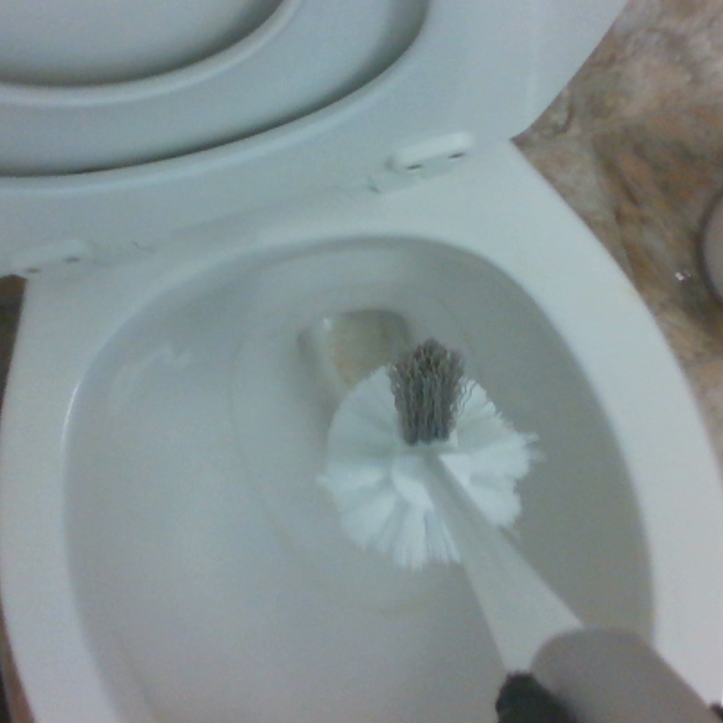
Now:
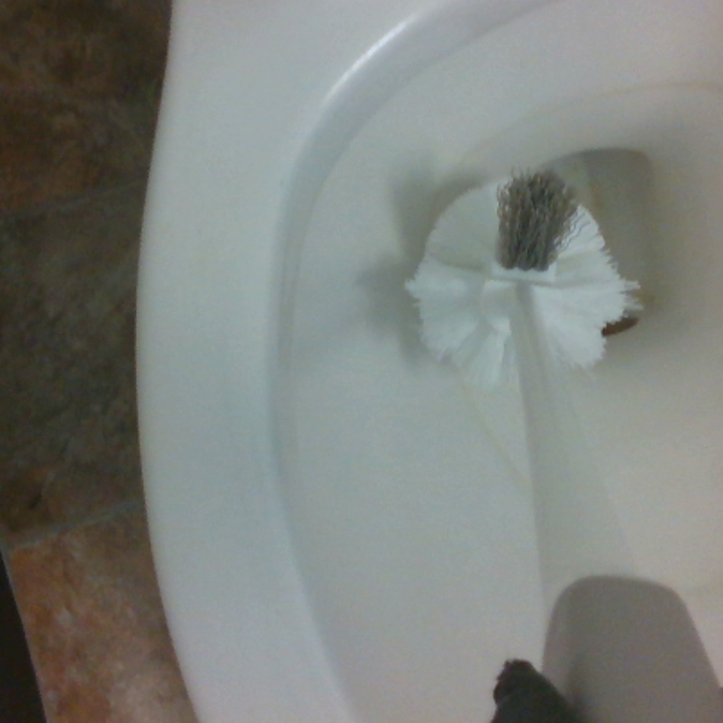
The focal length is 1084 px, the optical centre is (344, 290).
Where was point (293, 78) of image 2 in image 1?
[85, 336]
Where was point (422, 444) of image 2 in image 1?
[199, 518]
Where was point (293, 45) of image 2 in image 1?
[86, 318]
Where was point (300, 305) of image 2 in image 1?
[100, 449]
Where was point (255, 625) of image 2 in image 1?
[43, 634]
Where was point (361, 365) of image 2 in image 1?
[154, 473]
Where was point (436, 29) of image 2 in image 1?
[178, 300]
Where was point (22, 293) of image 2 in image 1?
out of view
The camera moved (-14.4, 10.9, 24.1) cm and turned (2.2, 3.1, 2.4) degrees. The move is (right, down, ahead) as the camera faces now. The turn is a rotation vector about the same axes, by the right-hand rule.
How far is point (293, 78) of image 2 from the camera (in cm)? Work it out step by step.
In image 1: (85, 336)
Lens distortion: small
Without the rotation = (85, 336) rotated by (-2.2, -3.1, -2.4) degrees = (24, 391)
Parallax in y = 391 - 78 = 313 px
Pixels from centre = 391 - 290 = 101 px
Depth = (focal length · move down - pixels from centre · move ahead) / parallax = (1084 · 10.9 - 101 · 24.1) / 313 = (11815.6 - 2434.1) / 313 = 9381.5 / 313 = 30.0 cm
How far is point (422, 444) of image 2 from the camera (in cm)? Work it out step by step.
In image 1: (199, 518)
Lens distortion: small
Without the rotation = (199, 518) rotated by (-2.2, -3.1, -2.4) degrees = (148, 571)
Parallax in x = 148 - 422 = -274 px
Pixels from centre = 148 - 344 = -196 px
Depth = (focal length · move right - pixels from centre · move ahead) / parallax = (1084 · (-14.4) - (-196) · 24.1) / (-274) = (-15609.6 - (-4723.6)) / (-274) = -10886 / (-274) = 39.7 cm
